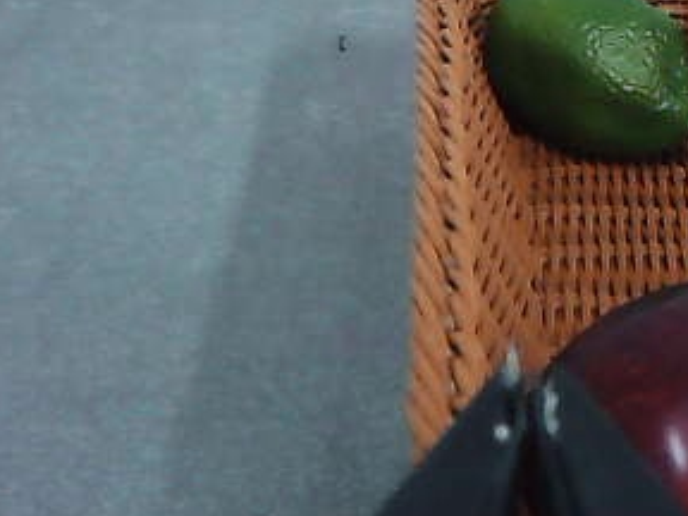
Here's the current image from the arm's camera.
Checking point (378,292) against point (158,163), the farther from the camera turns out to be point (158,163).
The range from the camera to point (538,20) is 349 millimetres.
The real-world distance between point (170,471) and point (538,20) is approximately 178 millimetres.
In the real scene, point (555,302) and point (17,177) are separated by 192 millimetres, point to point.
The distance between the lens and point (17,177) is 393 millimetres.
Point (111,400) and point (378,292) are 80 millimetres apart.
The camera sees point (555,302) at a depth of 310 millimetres.
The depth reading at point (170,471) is 285 millimetres.
